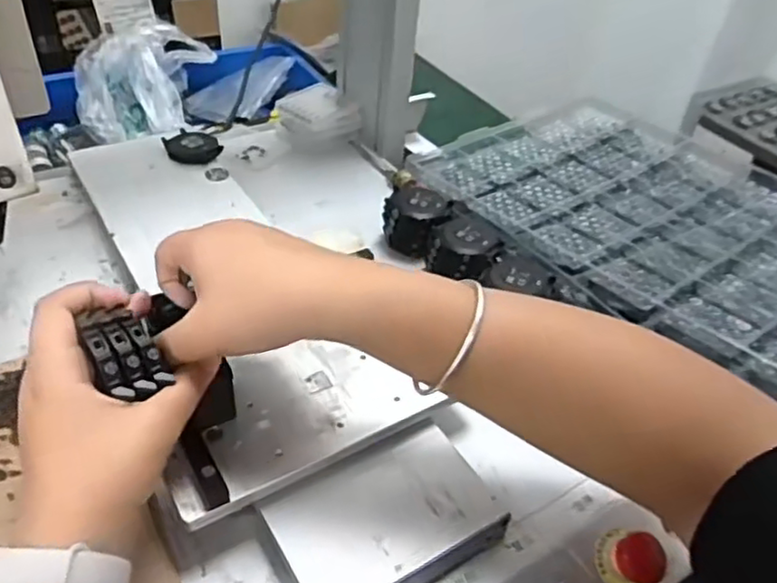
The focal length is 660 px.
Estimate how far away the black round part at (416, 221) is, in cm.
57.0
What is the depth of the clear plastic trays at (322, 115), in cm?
70.6
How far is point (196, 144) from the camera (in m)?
0.637
